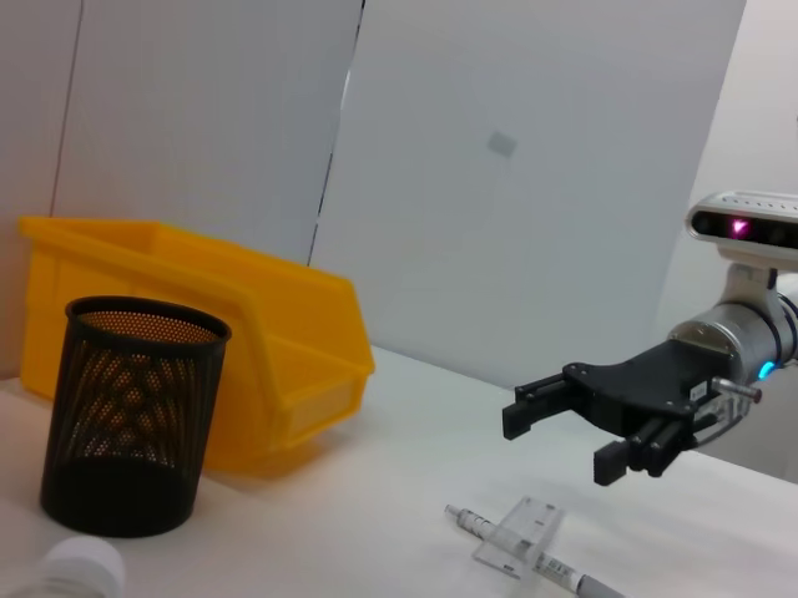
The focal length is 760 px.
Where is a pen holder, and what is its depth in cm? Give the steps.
Pixel: (126, 430)
Edges: (116, 538), (151, 301)
Size in the image = √((151 − 116)² + (538 − 301)²) = 240 px
Physical size ≈ 12.9 cm
Distance = focal length × physical size / size in the image = 760 × 12.9 / 240 = 40.9 cm
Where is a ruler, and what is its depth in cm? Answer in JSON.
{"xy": [523, 540], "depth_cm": 46.0}
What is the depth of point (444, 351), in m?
0.881
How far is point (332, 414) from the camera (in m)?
0.525
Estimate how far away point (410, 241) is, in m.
0.883
